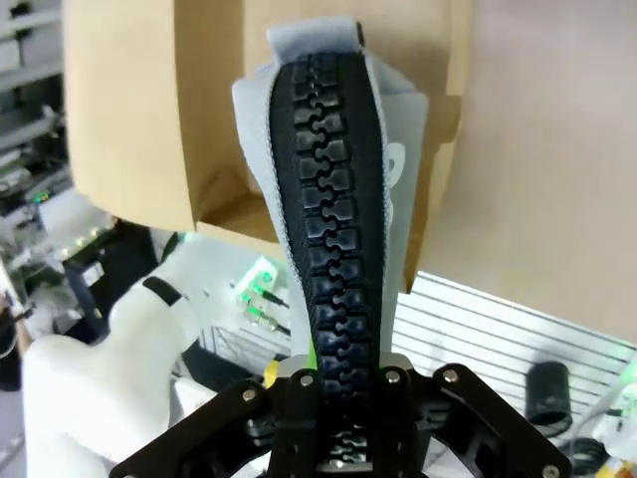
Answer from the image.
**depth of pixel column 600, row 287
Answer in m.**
0.256

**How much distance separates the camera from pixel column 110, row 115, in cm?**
27.0

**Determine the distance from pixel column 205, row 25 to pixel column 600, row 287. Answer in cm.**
39.7

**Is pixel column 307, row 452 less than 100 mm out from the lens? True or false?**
True.

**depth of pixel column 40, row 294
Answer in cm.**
174.3

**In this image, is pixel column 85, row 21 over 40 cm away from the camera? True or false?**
False.

